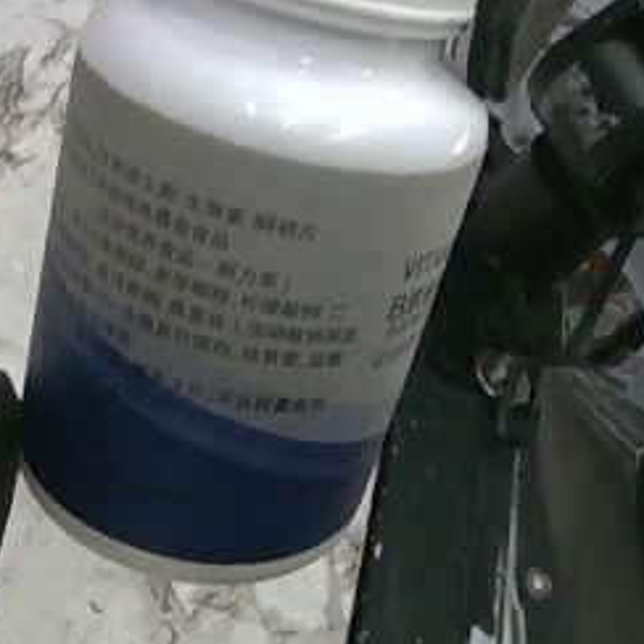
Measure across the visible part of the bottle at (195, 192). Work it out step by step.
Real size ≈ 4.6 cm
Edges: (61, 151), (442, 270)
Apparent size = √((442 - 61)² + (270 - 151)²) = 399 px
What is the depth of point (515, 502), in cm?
44.7
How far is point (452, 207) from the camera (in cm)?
11.7
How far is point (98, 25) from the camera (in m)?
0.11
